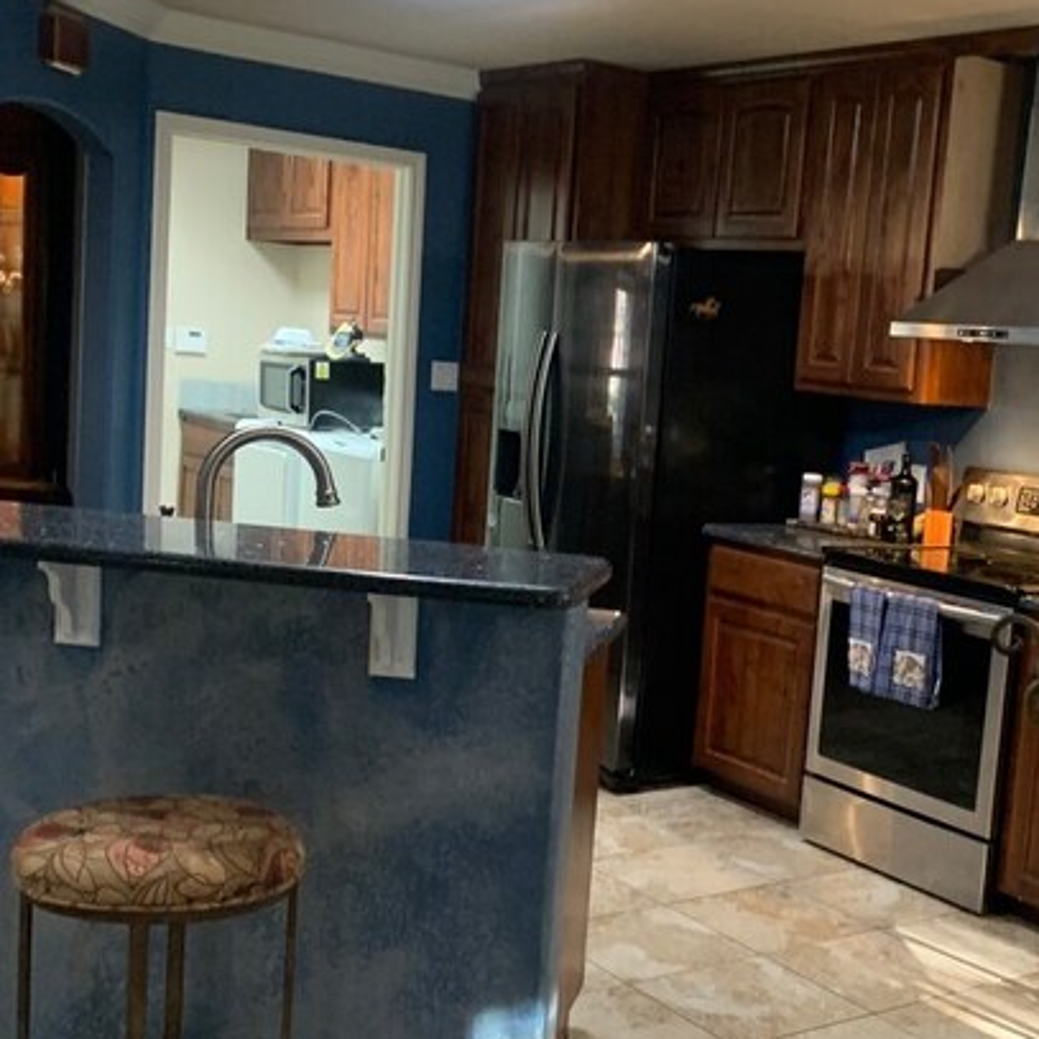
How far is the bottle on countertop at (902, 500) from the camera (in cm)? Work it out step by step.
Opposite edges: (907, 457), (895, 544)
Actual size ≈ 27.3 cm
Size in pixels = √((907 − 895)² + (544 − 457)²) = 88 px
Focal length ≈ 1570 px
Distance from the camera = focal length × actual size / size in pixels = 1570 × 27.3 / 88 = 487.1 cm
